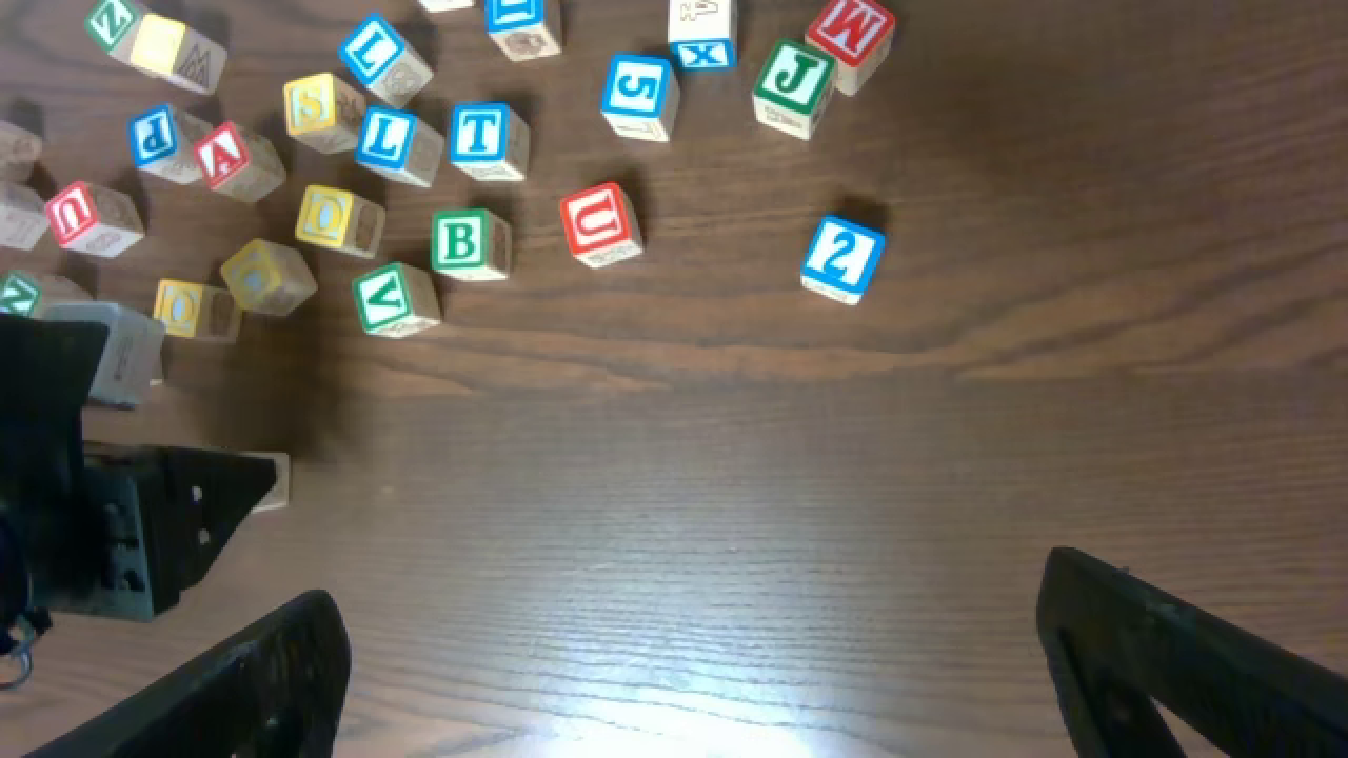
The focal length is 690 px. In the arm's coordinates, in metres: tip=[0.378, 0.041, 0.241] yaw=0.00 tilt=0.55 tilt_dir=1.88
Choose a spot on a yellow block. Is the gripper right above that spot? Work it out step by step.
Yellow block: at (325, 211)
Where the gripper would land: (764, 493)
Offset right in the image ≈ -0.227 m
Offset up in the image ≈ 0.145 m
Image right, in the arm's axes = (cos(yaw), sin(yaw)) = (cos(0.00), sin(0.00)) = (1.000, 0.000)
Image up, in the arm's axes = (-sin(yaw), cos(yaw)) = (0.000, 1.000)
Move = offset right · image right + offset up · image up = -0.227 · (1.000, 0.000) + 0.145 · (0.000, 1.000) = (-0.227, 0.145) m
New position = tip + move = (0.378, 0.041) + (-0.227, 0.145) = (0.151, 0.186) m
Length of the move = √((-0.227)² + 0.145²) = 0.269 m
Lined up (within 0.02 m)? 0.269 ≥ 0.02, so no
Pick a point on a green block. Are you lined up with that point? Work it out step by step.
Green block: at (793, 81)
Where the gripper would land: (764, 493)
Offset right in the image ≈ 0.017 m
Offset up in the image ≈ 0.191 m
Image right, in the arm's axes = (cos(yaw), sin(yaw)) = (cos(0.00), sin(0.00)) = (1.000, 0.000)
Image up, in the arm's axes = (-sin(yaw), cos(yaw)) = (0.000, 1.000)
Move = offset right · image right + offset up · image up = 0.017 · (1.000, 0.000) + 0.191 · (0.000, 1.000) = (0.017, 0.191) m
New position = tip + move = (0.378, 0.041) + (0.017, 0.191) = (0.395, 0.232) m
Length of the move = √(0.017² + 0.191²) = 0.192 m
Lined up (within 0.02 m)? 0.192 ≥ 0.02, so no
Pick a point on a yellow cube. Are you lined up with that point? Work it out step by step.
Yellow cube: at (268, 276)
Where the gripper would land: (764, 493)
Offset right in the image ≈ -0.261 m
Offset up in the image ≈ 0.112 m
Image right, in the arm's axes = (cos(yaw), sin(yaw)) = (cos(0.00), sin(0.00)) = (1.000, 0.000)
Image up, in the arm's axes = (-sin(yaw), cos(yaw)) = (0.000, 1.000)
Move = offset right · image right + offset up · image up = -0.261 · (1.000, 0.000) + 0.112 · (0.000, 1.000) = (-0.261, 0.112) m
New position = tip + move = (0.378, 0.041) + (-0.261, 0.112) = (0.117, 0.153) m
Length of the move = √((-0.261)² + 0.112²) = 0.284 m
Lined up (within 0.02 m)? 0.284 ≥ 0.02, so no
